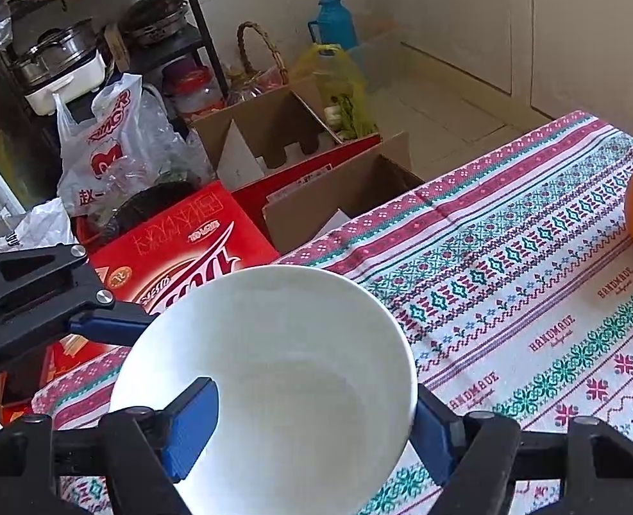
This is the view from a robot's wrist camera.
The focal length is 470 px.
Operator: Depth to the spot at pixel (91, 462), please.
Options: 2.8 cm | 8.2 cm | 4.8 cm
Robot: 8.2 cm
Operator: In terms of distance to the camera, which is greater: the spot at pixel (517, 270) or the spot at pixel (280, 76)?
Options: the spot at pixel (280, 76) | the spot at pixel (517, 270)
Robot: the spot at pixel (280, 76)
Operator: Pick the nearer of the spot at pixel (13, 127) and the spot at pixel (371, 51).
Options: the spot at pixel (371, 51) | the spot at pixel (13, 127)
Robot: the spot at pixel (13, 127)
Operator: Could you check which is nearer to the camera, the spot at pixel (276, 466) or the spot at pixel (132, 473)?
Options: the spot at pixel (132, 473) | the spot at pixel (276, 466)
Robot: the spot at pixel (132, 473)
